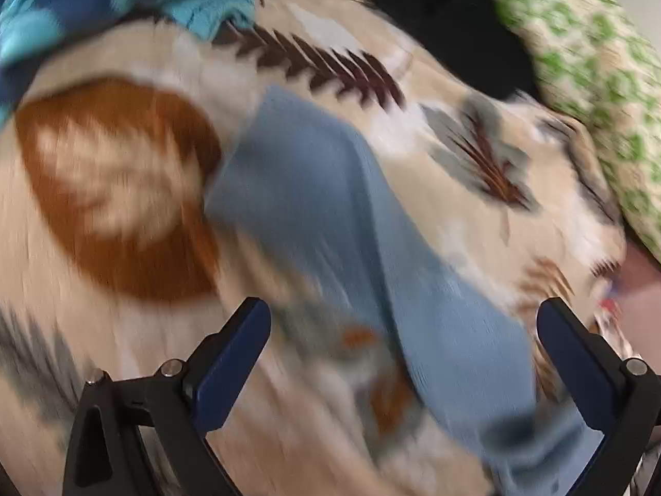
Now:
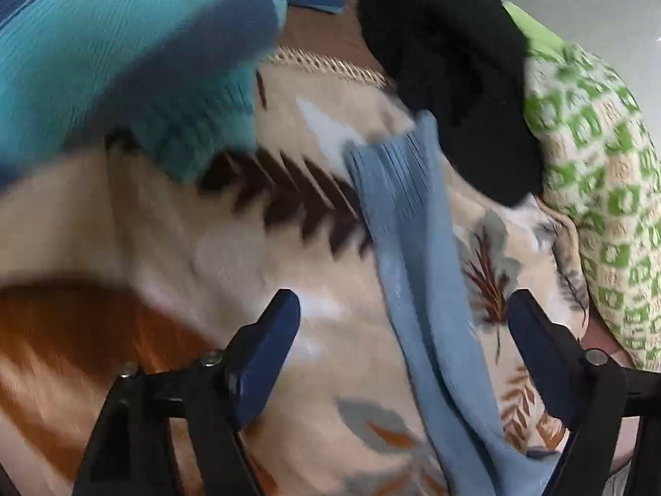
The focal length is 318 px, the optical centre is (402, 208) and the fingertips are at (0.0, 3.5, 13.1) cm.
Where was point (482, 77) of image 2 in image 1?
out of view
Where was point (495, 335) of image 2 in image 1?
[500, 212]
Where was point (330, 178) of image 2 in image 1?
[313, 48]
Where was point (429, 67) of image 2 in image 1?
out of view
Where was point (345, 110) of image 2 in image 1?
[327, 11]
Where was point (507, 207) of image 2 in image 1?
[499, 99]
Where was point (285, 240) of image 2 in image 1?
[272, 76]
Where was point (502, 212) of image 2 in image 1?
[493, 100]
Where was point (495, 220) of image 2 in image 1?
[486, 104]
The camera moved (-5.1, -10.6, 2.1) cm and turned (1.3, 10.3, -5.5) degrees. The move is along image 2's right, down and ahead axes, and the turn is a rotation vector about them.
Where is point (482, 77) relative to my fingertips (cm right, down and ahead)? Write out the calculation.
Match in image 1: out of view, so can't triangulate
Depth by eye ≈ 27.9 cm
Right of the camera ≈ 7.7 cm
Down from the camera ≈ -12.6 cm
From the fingertips = (right, down, depth) - fingertips = (7.7, -12.6, 27.9) - (0.0, 3.5, 13.1) = (7.7, -16.1, 14.8) cm
Would closing now pinch that exact spot? no
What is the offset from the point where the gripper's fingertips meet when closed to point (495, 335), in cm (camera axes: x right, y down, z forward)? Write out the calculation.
Match in image 1: (500, 212)
Lens distortion: too large to triangulate
Depth by eye ≈ 27.4 cm
Right of the camera ≈ 8.8 cm
Down from the camera ≈ 12.0 cm
From the fingertips = (right, down, depth) - fingertips = (8.8, 12.0, 27.4) - (0.0, 3.5, 13.1) = (8.8, 8.5, 14.3) cm
Would closing now pinch that exact spot? no
